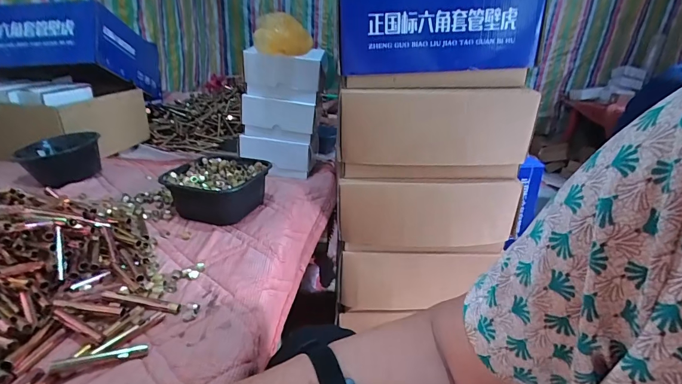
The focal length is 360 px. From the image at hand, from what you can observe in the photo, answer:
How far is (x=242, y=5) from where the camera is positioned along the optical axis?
2223 millimetres

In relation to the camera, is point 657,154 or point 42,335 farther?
point 42,335

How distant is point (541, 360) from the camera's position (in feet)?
0.86

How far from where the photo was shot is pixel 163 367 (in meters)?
0.37

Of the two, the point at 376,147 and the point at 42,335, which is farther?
the point at 376,147

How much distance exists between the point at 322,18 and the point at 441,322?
230.4 cm

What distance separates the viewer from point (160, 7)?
1.68 meters

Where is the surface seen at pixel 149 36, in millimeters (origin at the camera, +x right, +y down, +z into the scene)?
(-871, -705, 1659)

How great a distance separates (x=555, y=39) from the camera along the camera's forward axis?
2156mm

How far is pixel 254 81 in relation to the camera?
0.82 meters

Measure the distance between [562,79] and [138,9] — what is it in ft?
8.01

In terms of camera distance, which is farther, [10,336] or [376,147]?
[376,147]

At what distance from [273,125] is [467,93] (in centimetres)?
43.2

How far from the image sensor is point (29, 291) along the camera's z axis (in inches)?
16.71

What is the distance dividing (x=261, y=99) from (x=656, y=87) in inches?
62.49

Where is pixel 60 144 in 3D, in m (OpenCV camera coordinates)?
(-0.621, -0.105, 0.807)

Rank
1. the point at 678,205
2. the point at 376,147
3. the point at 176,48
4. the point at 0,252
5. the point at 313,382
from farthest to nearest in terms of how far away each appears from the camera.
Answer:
the point at 176,48 → the point at 376,147 → the point at 0,252 → the point at 313,382 → the point at 678,205

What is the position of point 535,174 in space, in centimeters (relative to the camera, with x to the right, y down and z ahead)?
(72.4, -6.3, 135.8)

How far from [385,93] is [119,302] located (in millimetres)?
545

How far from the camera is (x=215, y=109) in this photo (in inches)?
47.13

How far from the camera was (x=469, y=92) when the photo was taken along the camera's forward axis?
72.3 centimetres

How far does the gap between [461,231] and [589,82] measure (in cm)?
223.5

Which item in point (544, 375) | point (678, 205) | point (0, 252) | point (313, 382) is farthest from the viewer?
point (0, 252)
